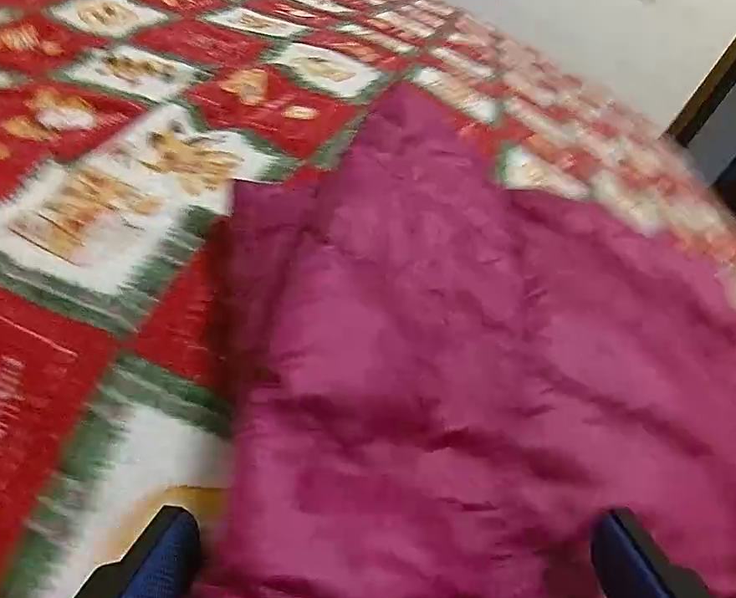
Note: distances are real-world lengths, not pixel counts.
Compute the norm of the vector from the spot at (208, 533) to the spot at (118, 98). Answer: 23.2 centimeters
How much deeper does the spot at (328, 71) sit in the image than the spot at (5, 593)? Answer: 27.3 centimeters
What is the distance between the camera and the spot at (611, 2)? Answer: 166.0 centimeters
